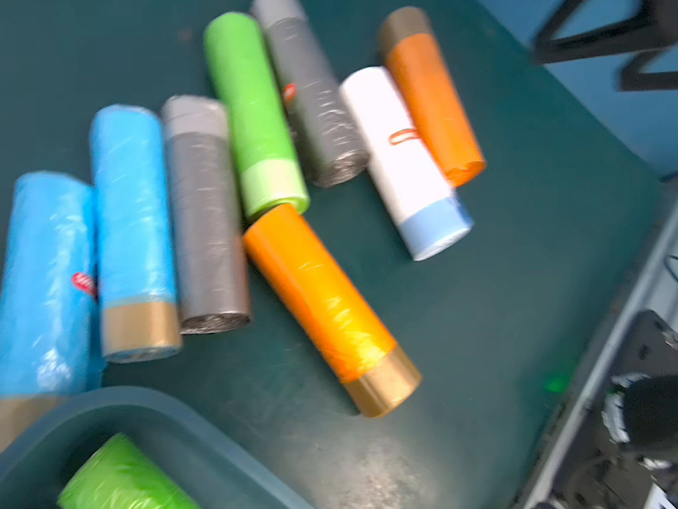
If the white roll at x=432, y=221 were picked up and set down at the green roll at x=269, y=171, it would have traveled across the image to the left.
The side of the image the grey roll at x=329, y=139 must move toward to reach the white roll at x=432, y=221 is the right.
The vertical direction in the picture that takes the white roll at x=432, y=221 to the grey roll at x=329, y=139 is up.
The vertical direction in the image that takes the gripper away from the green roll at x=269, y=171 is down.
